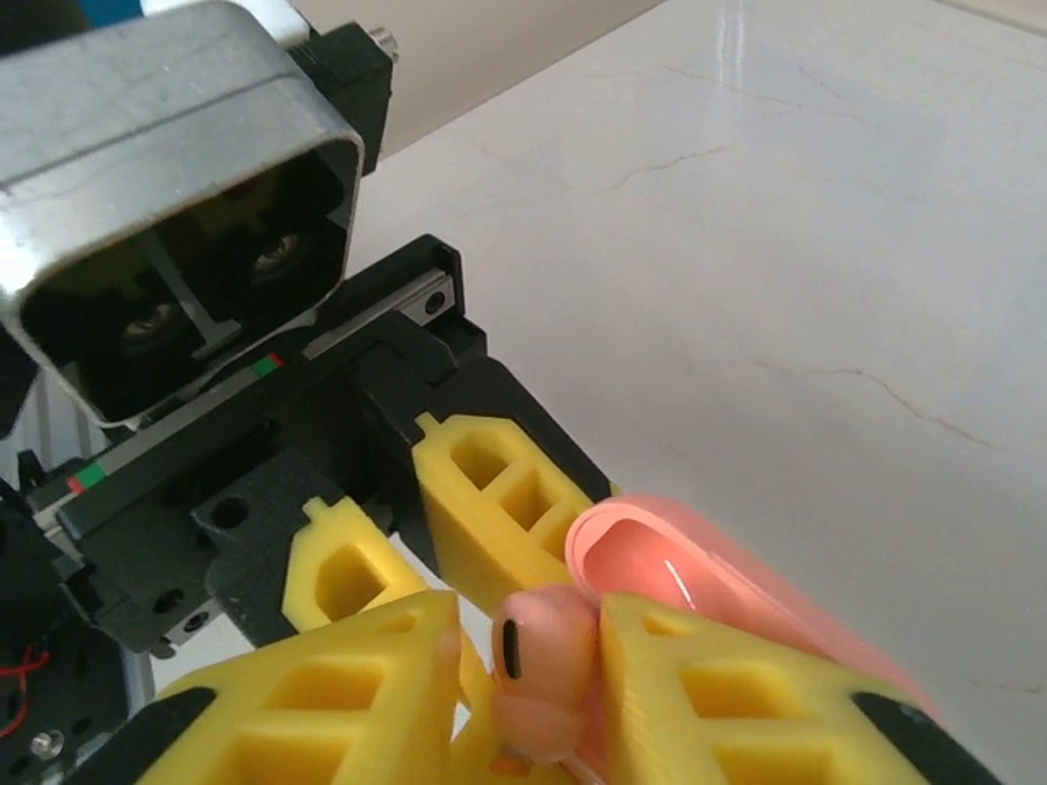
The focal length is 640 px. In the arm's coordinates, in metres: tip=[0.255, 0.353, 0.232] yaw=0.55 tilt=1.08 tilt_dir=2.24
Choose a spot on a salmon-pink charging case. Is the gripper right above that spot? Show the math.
Salmon-pink charging case: pixel (648, 547)
Going straight down, the gripper lands at: (529, 623)
Gap right in the image: about 0.018 m
Gap up in the image: about 0.011 m
Image right, in the arm's axes = (cos(yaw), sin(yaw)) = (cos(0.55), sin(0.55)) = (0.853, 0.523)
Image up, in the arm's axes = (-sin(yaw), cos(yaw)) = (-0.523, 0.853)
Move = gap right * image right + gap up * image up = 0.018 * (0.853, 0.523) + 0.011 * (-0.523, 0.853) = (0.010, 0.019) m
New position = tip + move = (0.255, 0.353) + (0.010, 0.019) = (0.265, 0.372) m
Length of the move = sqrt(0.010^2 + 0.019^2) = 0.021 m
Lined up (within 0.02 m)? 0.021 >= 0.02, so no
